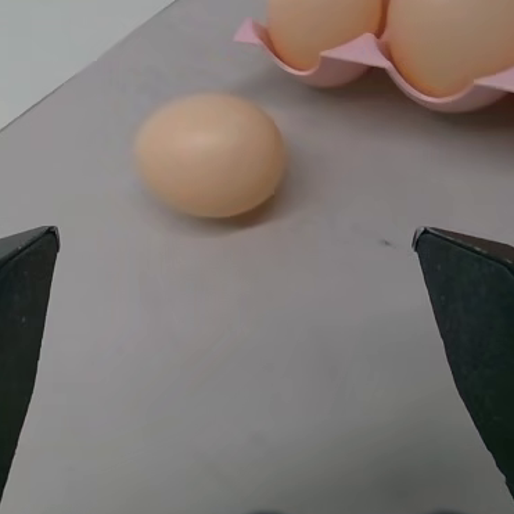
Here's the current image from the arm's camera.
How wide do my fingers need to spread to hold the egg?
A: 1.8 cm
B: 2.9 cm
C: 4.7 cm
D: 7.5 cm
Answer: C: 4.7 cm
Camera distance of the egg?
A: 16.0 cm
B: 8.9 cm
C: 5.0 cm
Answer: A: 16.0 cm
